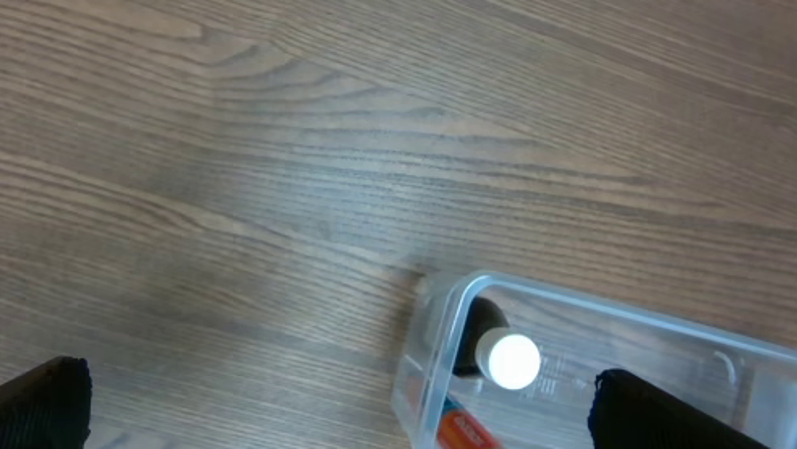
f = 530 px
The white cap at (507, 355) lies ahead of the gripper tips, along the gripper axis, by 0.145 metres.
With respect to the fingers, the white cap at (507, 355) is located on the right.
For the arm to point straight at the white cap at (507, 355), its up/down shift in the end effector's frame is 0.125 metres down.
